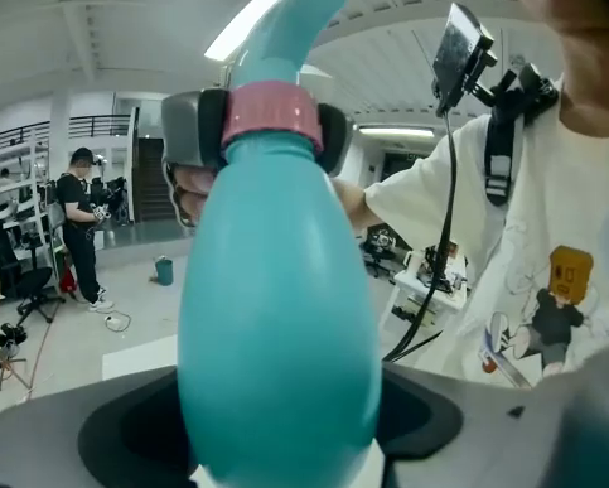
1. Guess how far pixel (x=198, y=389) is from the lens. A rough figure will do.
The image puts pixel (x=198, y=389) at a depth of 9 centimetres.
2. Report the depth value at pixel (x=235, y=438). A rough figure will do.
Seen from the camera, pixel (x=235, y=438) lies at a depth of 9 centimetres.
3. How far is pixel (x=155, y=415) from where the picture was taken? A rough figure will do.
The range from the camera to pixel (x=155, y=415) is 8 centimetres.
